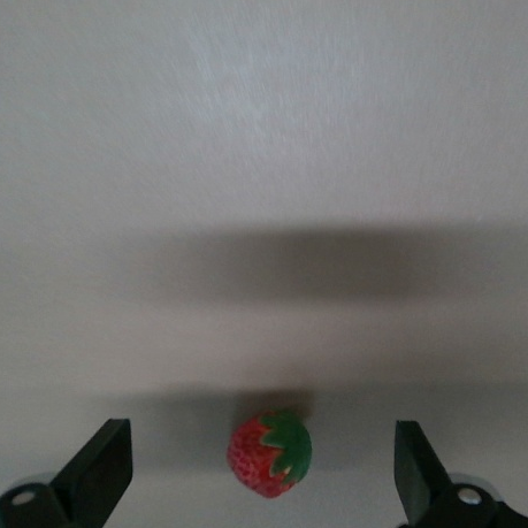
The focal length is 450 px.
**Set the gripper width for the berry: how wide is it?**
About 3.2 cm

